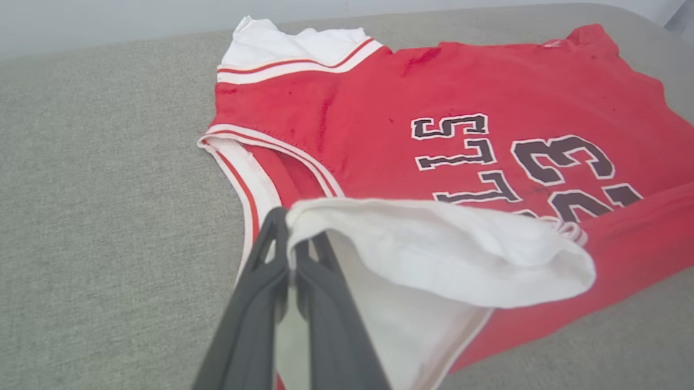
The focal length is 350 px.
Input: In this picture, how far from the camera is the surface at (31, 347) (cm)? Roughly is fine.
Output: About 15 centimeters from the camera.
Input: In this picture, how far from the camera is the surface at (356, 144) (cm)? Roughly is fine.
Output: About 26 centimeters from the camera.
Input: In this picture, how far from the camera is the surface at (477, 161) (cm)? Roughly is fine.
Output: About 27 centimeters from the camera.
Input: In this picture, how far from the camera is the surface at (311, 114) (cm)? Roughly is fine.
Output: About 27 centimeters from the camera.
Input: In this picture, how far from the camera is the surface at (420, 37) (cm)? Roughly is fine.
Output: About 39 centimeters from the camera.
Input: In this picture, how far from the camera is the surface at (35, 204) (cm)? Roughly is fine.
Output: About 20 centimeters from the camera.
